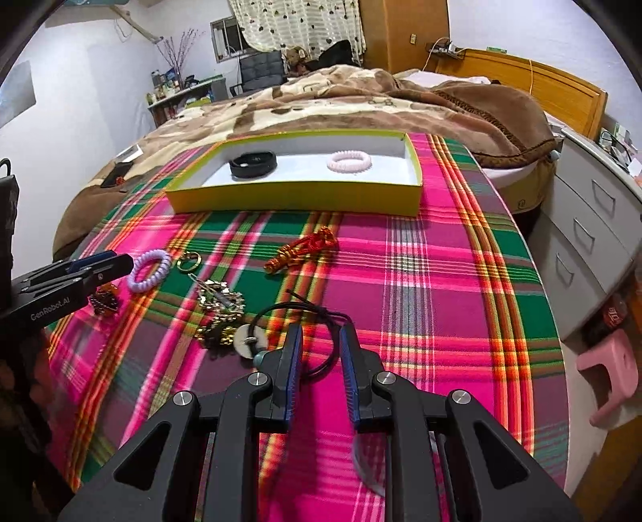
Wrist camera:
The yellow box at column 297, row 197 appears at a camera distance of 0.221 meters.
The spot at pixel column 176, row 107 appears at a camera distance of 1.805 meters.
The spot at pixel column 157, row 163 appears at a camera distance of 0.630 meters.
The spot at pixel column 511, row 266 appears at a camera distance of 0.159 meters.
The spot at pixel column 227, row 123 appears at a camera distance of 0.738 meters.
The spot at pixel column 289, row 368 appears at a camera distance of 0.086 meters.
